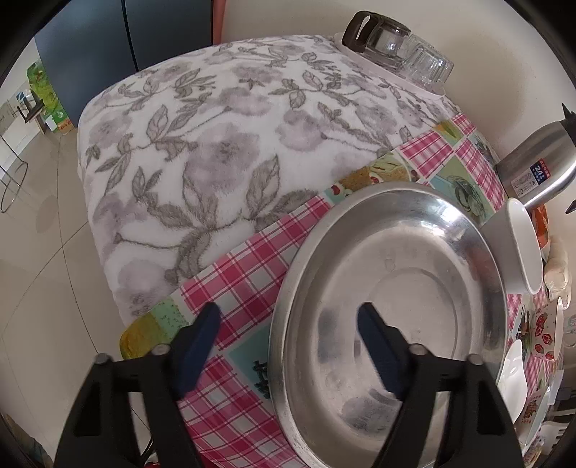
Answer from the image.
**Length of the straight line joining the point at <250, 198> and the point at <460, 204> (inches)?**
Straight line: 9.4in.

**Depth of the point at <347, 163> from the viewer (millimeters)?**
Looks like 183mm.

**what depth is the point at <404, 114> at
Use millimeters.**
It's about 239mm away.

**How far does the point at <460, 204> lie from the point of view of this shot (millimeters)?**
It's 201mm away.

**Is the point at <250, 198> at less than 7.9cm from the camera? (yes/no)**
No

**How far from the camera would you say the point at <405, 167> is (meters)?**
I'd say 0.196m.

